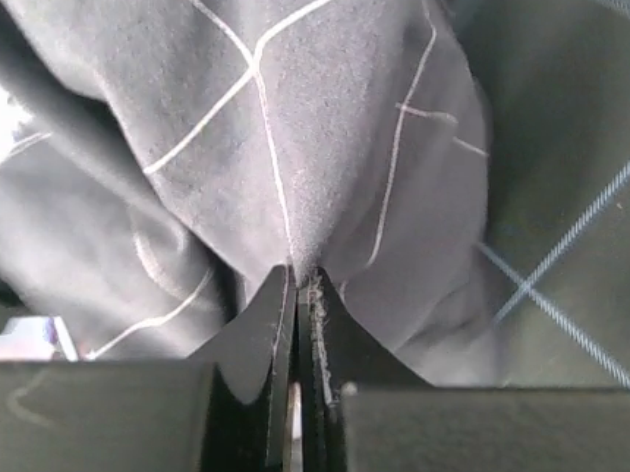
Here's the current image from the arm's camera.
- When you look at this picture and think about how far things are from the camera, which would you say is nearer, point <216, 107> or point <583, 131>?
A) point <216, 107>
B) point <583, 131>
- A) point <216, 107>
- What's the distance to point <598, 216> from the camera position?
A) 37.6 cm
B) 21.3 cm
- B) 21.3 cm
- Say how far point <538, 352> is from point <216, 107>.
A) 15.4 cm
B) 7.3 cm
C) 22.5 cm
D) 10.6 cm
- A) 15.4 cm
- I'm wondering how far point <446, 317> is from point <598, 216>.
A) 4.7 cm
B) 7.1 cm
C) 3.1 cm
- B) 7.1 cm
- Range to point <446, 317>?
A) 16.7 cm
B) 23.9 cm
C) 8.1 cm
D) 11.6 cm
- B) 23.9 cm
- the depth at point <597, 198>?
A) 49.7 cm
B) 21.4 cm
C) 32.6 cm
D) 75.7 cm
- B) 21.4 cm
